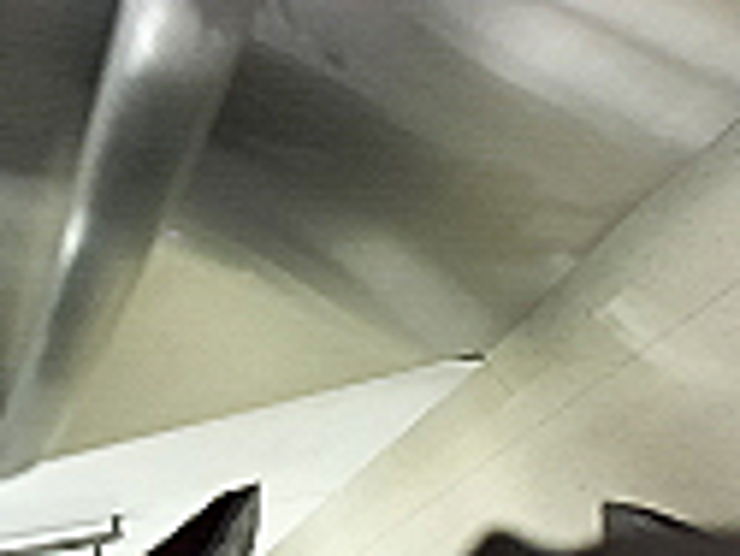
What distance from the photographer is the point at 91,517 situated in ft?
2.508

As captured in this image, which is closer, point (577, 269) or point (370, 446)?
point (577, 269)

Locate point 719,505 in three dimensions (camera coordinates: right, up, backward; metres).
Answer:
(0.471, -0.309, -0.740)

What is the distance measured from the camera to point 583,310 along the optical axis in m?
0.832

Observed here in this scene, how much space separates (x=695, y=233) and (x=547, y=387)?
316mm

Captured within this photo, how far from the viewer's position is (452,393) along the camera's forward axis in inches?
40.86

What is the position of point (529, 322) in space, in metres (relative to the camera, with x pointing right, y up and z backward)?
(0.266, -0.075, -0.905)

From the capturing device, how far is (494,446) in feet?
3.188

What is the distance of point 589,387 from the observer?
2.736 feet

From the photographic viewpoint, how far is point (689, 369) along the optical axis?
29.40 inches

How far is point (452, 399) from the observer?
105.6 centimetres

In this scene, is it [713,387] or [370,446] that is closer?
[713,387]

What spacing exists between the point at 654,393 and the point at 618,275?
0.571 ft

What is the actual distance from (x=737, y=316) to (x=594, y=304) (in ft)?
0.571

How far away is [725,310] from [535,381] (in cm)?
29.1

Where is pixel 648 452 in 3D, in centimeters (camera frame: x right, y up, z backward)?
(40.1, -25.3, -78.9)

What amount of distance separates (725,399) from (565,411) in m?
0.217

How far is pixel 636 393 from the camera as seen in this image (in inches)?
31.02

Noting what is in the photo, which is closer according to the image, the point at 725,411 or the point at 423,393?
the point at 725,411

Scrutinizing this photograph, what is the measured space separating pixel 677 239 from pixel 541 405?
1.082ft

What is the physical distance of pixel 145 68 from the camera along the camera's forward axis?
0.167 m
